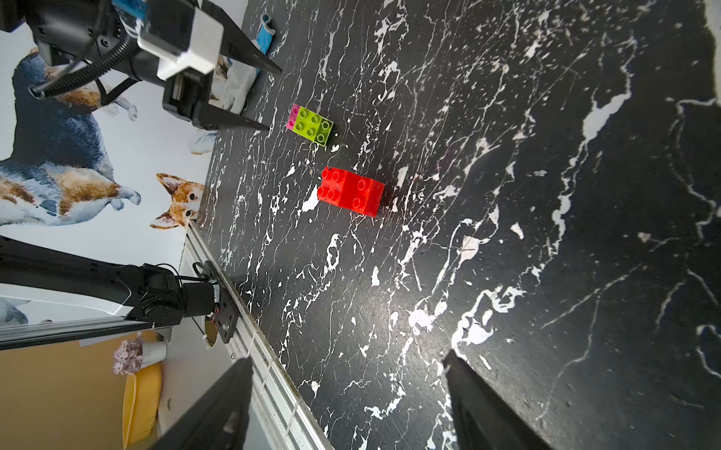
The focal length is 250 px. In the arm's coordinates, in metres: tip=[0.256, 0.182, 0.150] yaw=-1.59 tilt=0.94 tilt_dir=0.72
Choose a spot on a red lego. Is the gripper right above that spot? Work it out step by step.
Red lego: pixel (346, 189)
Going straight down, the gripper lands at: (473, 324)
Error right in the picture ≈ -0.087 m
Error up in the picture ≈ 0.105 m
Picture right, in the arm's axes = (cos(yaw), sin(yaw)) = (cos(-1.59), sin(-1.59)) = (-0.019, -1.000)
Picture up, in the arm's axes = (-sin(yaw), cos(yaw)) = (1.000, -0.019)
Move = error right * picture right + error up * picture up = -0.087 * (-0.019, -1.000) + 0.105 * (1.000, -0.019) = (0.107, 0.085) m
New position = tip + move = (0.256, 0.182) + (0.107, 0.085) = (0.363, 0.267) m
Distance to move = sqrt(0.107^2 + 0.085^2) = 0.137 m
Lined up (within 0.02 m)? 0.137 >= 0.02, so no
